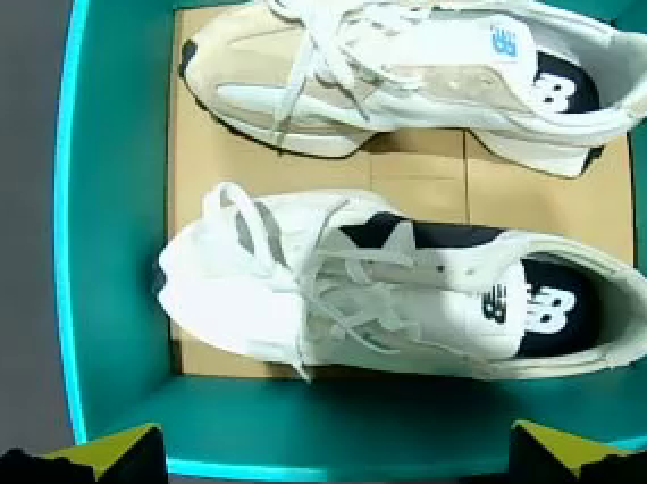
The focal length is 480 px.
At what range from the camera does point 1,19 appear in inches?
13.24

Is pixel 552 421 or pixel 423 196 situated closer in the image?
pixel 552 421

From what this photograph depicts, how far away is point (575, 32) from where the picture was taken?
9.63 inches

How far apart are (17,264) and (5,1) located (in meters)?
0.248

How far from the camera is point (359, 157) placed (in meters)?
0.324

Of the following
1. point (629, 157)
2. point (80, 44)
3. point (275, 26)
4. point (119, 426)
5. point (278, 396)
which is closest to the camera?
point (80, 44)

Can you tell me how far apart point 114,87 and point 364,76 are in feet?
0.441

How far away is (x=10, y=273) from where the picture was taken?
334mm

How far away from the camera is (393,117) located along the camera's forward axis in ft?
0.846

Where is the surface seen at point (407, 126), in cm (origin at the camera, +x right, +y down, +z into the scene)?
(4.7, -6.6, 26.5)

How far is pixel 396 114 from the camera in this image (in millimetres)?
255

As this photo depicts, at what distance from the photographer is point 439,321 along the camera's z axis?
0.739 ft

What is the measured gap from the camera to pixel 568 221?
0.321m

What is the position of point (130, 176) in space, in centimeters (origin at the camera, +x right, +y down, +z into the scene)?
(-11.3, -3.9, 26.5)

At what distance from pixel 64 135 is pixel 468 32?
0.683 ft

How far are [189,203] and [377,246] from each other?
5.79 inches

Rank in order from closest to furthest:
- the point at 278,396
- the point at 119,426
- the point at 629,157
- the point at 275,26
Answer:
the point at 119,426 < the point at 275,26 < the point at 278,396 < the point at 629,157

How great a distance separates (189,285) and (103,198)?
7.0 centimetres

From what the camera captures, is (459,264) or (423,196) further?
(423,196)

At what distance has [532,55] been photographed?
225 millimetres

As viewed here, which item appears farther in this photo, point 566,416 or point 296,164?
point 296,164

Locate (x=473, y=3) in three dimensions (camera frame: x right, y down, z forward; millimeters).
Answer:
(80, -129, 229)

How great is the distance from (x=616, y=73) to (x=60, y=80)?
404mm
